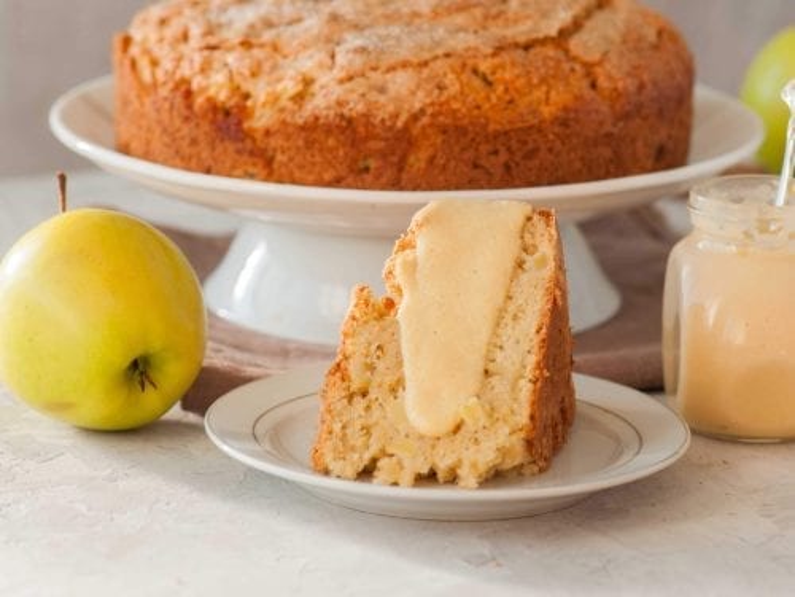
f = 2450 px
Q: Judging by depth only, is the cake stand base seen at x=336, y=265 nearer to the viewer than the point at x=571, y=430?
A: no
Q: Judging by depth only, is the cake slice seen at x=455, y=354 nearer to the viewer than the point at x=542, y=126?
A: yes
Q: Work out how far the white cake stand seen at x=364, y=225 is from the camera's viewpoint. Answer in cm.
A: about 98.6cm
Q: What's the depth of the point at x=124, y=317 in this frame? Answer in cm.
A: about 88.5cm
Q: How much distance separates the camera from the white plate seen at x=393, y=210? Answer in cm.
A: about 96.5cm
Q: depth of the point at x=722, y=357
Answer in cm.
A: about 90.1cm
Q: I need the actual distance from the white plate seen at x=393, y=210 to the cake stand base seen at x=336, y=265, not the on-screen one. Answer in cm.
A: about 6.0cm
